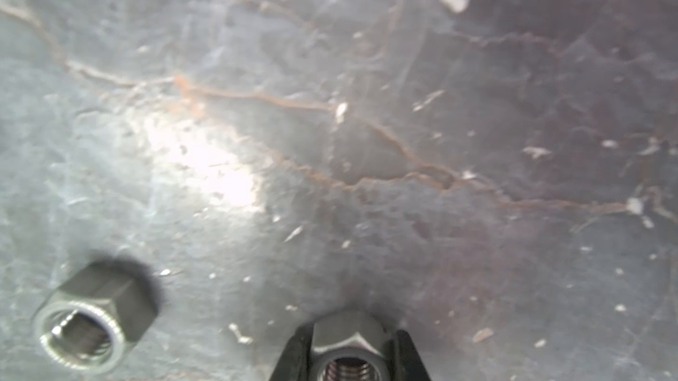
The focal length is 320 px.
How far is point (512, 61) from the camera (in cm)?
7.5
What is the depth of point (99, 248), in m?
0.088
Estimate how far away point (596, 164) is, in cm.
8.3
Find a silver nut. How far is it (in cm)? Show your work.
Pixel: (97, 314)
Edges: (58, 287), (130, 349)
Span in pixels = √((130 - 58)² + (349 - 287)²) = 95 px
True span ≈ 2.3 cm
Distance = focal length · true span / span in pixels = 320 · 2.3 / 95 = 7.7 cm
